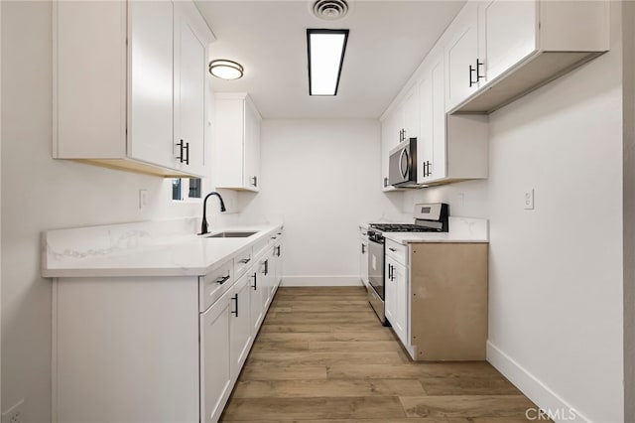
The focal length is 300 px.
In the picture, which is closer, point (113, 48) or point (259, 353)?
point (113, 48)

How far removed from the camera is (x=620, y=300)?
4.12 feet

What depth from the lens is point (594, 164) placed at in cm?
136

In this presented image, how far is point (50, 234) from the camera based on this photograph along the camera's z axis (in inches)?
49.8

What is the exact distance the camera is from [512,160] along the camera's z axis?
1.93 m

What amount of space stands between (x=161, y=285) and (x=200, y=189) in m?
1.97

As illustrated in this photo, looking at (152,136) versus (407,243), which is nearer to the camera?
(152,136)

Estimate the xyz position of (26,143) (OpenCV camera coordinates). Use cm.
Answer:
(-114, -27, 118)

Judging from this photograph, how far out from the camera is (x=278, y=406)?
1691 mm

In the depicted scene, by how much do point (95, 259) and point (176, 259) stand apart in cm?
40

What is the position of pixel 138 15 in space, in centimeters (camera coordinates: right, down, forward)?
(-80, -88, 135)

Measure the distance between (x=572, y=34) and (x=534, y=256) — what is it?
113 cm

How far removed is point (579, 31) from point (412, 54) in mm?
1391

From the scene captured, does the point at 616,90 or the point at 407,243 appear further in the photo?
the point at 407,243

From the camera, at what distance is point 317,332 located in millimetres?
2697

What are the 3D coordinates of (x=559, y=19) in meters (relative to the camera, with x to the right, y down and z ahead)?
(1.06, -0.84, 1.32)

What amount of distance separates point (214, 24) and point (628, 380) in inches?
117

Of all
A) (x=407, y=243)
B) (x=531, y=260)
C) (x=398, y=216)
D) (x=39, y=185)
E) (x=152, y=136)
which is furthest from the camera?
(x=398, y=216)

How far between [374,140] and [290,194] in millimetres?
1472

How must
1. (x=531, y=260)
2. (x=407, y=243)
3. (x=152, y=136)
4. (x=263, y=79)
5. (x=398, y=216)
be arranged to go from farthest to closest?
(x=398, y=216) > (x=263, y=79) > (x=407, y=243) > (x=531, y=260) > (x=152, y=136)

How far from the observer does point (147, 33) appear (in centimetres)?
143

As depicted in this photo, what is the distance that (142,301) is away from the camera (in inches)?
49.7

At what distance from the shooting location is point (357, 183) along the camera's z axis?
443cm
